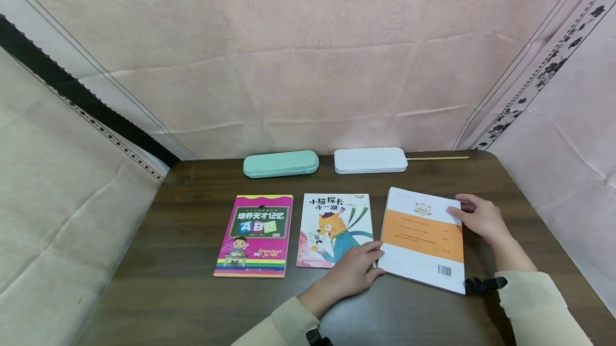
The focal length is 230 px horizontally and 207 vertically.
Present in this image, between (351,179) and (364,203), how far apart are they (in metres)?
0.092

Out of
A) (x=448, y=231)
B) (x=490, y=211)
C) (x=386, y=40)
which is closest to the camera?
(x=386, y=40)

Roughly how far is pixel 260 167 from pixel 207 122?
0.188 meters

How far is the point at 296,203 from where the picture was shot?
1.995ft

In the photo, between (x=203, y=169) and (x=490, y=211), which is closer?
(x=490, y=211)

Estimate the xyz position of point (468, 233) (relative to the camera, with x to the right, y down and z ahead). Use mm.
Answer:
(365, 155, 526)

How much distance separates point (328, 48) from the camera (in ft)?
1.393

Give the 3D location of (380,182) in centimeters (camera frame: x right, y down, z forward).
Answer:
(19.7, 3.0, 63.4)

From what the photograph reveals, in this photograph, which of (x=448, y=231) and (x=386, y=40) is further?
(x=448, y=231)

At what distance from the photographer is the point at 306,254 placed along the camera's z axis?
0.514 m

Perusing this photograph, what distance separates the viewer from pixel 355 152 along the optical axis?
68.4cm

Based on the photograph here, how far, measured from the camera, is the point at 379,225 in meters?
0.556

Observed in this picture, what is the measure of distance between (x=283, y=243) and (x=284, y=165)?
242 millimetres

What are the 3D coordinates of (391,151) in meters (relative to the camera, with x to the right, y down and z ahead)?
(0.242, -0.071, 0.679)

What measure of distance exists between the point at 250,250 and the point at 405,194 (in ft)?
1.358

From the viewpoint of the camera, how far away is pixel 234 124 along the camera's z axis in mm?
604

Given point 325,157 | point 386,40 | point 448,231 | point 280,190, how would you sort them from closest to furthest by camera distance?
point 386,40, point 448,231, point 280,190, point 325,157

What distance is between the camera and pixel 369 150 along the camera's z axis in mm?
686

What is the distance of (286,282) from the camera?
0.484 metres

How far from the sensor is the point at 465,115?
23.67 inches

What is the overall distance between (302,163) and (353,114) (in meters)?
0.203

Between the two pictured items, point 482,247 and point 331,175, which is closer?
point 482,247

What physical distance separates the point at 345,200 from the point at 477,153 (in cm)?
45.0
